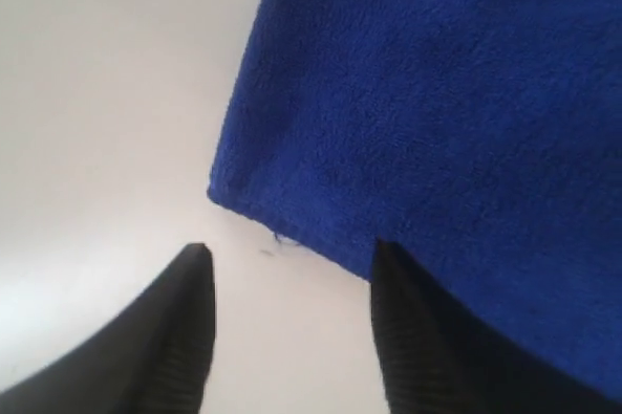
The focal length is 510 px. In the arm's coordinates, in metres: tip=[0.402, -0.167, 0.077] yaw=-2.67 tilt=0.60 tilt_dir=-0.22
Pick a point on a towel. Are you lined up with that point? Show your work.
Towel: pixel (413, 14)
Spot straight below the gripper: (360, 245)
Gap right in the picture ≈ 0.018 m
Gap up in the picture ≈ 0.070 m
Picture right, in the arm's axes = (cos(yaw), sin(yaw)) = (cos(-2.67), sin(-2.67)) = (-0.891, -0.454)
Picture up, in the arm's axes = (-sin(yaw), cos(yaw)) = (0.454, -0.891)
Move = gap right × picture right + gap up × picture up = 0.018 × (-0.891, -0.454) + 0.070 × (0.454, -0.891) = (0.016, -0.071) m
New position = tip + move = (0.402, -0.167) + (0.016, -0.071) = (0.418, -0.238) m
Distance to move = √(0.016² + (-0.071)²) = 0.073 m
Lined up (within 0.02 m)? 0.073 ≥ 0.02, so no
